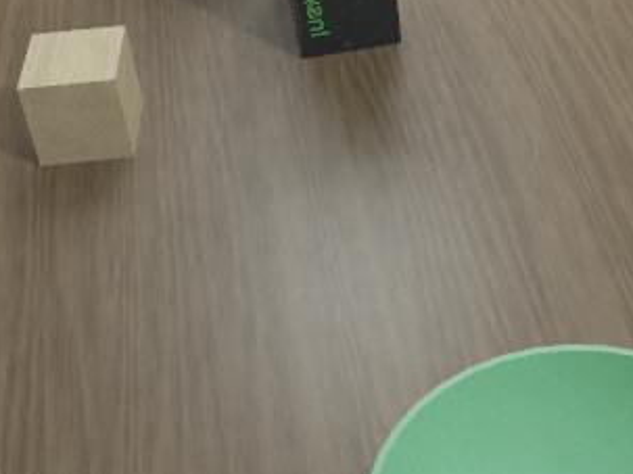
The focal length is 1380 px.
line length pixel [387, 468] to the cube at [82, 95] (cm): 30.8
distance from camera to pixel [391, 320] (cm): 63.7
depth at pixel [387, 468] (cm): 50.8
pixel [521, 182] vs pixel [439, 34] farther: pixel [439, 34]
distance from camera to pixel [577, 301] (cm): 63.1
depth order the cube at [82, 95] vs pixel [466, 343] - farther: cube at [82, 95]
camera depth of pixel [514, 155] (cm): 71.5
